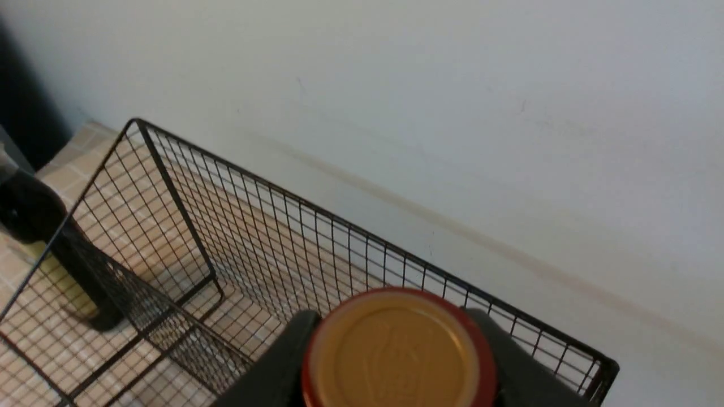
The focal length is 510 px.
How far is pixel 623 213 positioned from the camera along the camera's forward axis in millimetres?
334

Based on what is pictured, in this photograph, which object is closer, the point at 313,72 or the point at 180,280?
the point at 313,72

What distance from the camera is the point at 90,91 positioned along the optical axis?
31.25 inches

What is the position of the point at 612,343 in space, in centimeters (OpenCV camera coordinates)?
(19.8, 10.8, 42.6)

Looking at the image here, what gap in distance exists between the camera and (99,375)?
21.36 inches

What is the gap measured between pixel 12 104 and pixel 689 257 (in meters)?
1.205

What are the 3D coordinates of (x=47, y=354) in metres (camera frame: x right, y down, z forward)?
(-0.358, 0.156, 0.567)

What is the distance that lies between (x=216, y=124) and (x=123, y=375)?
29.6cm

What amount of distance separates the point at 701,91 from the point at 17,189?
1.682 ft

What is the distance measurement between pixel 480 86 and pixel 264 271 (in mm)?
374

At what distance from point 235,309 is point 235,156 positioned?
0.617ft

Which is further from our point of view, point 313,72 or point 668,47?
point 313,72

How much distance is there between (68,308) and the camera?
570 millimetres

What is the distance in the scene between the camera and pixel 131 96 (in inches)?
28.08

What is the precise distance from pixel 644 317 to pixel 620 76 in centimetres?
19.3

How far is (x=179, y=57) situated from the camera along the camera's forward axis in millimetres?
561

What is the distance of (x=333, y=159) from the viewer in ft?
1.650

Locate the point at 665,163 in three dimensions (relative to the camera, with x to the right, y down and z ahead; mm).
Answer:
(168, -28, 296)

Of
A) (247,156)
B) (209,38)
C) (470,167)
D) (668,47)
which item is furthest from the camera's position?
(247,156)

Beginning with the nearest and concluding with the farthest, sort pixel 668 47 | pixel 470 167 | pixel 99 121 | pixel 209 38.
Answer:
pixel 668 47 → pixel 470 167 → pixel 209 38 → pixel 99 121

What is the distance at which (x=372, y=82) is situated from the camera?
0.403 meters

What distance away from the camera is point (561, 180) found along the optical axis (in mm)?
348
